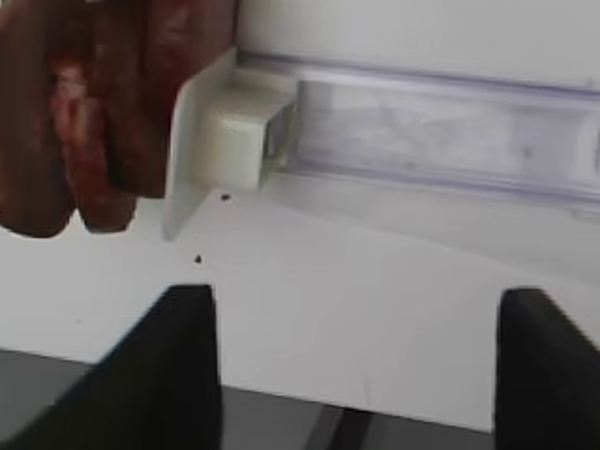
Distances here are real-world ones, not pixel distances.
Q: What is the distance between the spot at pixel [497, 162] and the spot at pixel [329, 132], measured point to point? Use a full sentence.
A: In the real scene, the spot at pixel [497, 162] and the spot at pixel [329, 132] are separated by 48 mm, point to point.
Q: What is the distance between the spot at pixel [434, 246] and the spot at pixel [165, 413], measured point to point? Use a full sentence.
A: In the real scene, the spot at pixel [434, 246] and the spot at pixel [165, 413] are separated by 176 mm, point to point.
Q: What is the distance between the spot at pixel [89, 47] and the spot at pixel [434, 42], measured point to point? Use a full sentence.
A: In the real scene, the spot at pixel [89, 47] and the spot at pixel [434, 42] are separated by 91 mm, point to point.
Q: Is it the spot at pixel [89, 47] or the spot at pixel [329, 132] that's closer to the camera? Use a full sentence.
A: From the camera's viewpoint, the closer of the spot at pixel [89, 47] and the spot at pixel [329, 132] is the spot at pixel [89, 47].
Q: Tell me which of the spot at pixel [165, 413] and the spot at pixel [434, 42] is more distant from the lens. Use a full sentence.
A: Between the spot at pixel [165, 413] and the spot at pixel [434, 42], the greater distance from the camera belongs to the spot at pixel [434, 42].
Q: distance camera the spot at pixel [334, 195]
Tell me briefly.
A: The spot at pixel [334, 195] sits 267 mm from the camera.
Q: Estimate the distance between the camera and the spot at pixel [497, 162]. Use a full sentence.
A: The spot at pixel [497, 162] appears at a camera distance of 251 mm.
